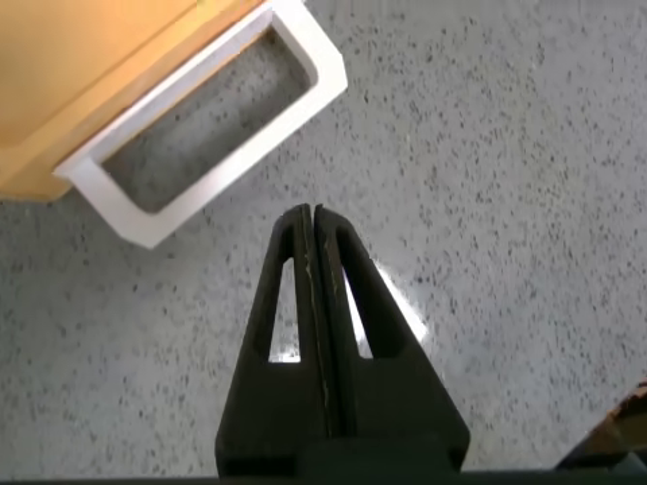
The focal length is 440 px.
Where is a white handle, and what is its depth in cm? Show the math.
Location: (143, 228)
Edges: (99, 212), (321, 30)
Apparent size = √((321 − 99)² + (212 − 30)²) = 287 px
Actual size ≈ 14.4 cm
Distance = focal length × actual size / apparent size = 440 × 14.4 / 287 = 22.1 cm
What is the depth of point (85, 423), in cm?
25.7
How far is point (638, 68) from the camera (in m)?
0.297
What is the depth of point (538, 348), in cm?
29.6
